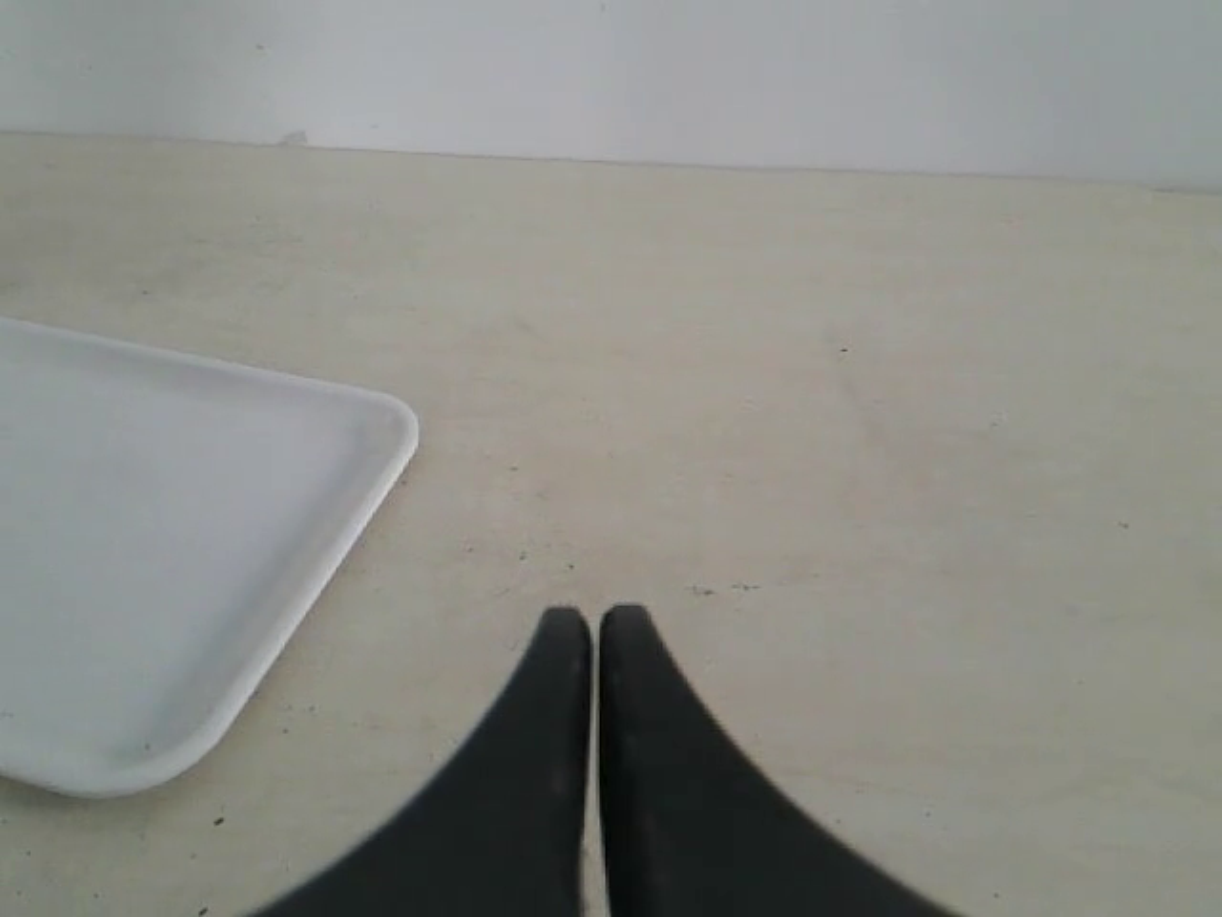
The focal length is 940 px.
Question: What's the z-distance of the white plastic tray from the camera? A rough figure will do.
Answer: Around 0.36 meters

